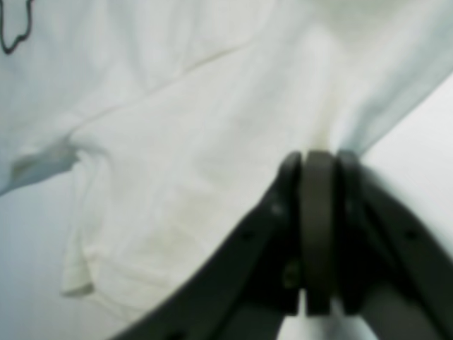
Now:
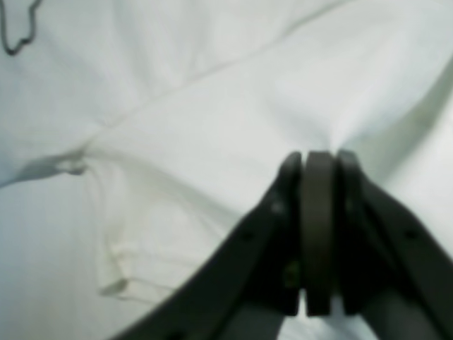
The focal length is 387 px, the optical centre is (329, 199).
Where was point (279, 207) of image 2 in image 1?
on the gripper
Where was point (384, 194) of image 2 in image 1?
on the gripper
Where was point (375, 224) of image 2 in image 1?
on the gripper
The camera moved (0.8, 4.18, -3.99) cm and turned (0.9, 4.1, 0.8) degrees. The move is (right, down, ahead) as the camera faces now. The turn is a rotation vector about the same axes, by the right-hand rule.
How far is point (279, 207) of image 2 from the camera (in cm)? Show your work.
In image 1: it moves with the camera, so can't triangulate
Depth ≈ 9.4 cm
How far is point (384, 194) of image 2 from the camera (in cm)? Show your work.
In image 1: it moves with the camera, so can't triangulate
Depth ≈ 10.0 cm
